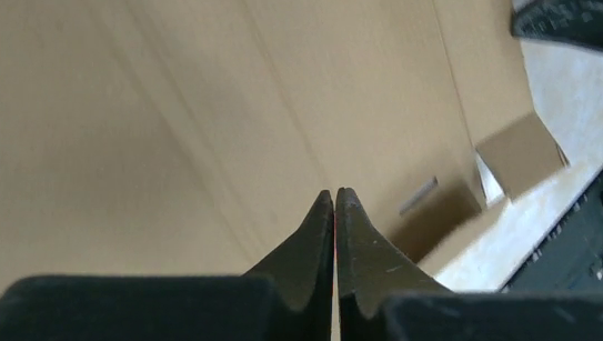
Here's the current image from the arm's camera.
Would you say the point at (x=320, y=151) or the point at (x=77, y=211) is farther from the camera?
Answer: The point at (x=320, y=151)
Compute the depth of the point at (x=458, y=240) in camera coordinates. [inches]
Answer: Approximately 11.1 inches
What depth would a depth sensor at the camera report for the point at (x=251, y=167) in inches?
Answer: Approximately 8.2 inches
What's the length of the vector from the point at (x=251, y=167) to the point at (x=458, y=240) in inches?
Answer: Approximately 5.7 inches
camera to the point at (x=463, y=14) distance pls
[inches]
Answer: Approximately 9.5 inches
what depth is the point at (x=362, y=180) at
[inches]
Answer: Approximately 9.5 inches
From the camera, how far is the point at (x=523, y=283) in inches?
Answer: Approximately 13.5 inches
